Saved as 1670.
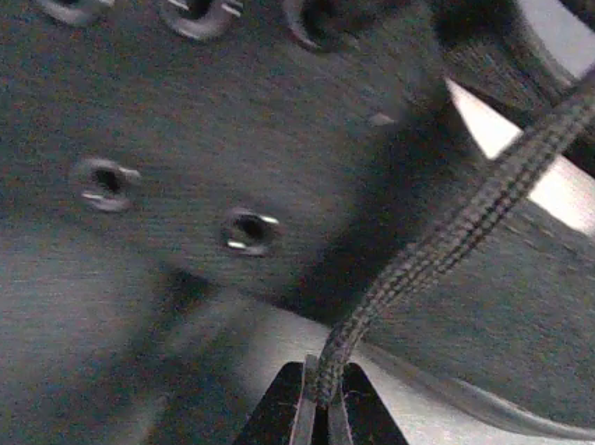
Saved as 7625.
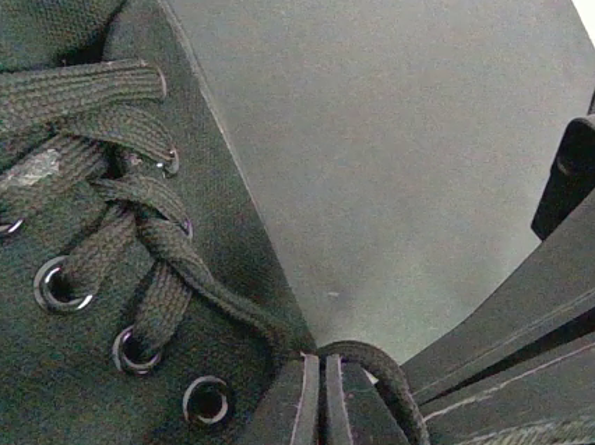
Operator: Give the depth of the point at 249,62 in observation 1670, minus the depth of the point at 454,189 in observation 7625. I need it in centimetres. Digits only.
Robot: -20.0
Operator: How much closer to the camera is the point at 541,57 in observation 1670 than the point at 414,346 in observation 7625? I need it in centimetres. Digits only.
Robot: 13.6
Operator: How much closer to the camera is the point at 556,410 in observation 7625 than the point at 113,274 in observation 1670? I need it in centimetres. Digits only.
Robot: 2.3
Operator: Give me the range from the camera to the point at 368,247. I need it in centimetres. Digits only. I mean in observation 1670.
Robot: 7.6
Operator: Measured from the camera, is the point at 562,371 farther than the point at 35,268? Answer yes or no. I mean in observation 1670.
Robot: no
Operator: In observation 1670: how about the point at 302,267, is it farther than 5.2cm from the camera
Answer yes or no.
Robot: yes
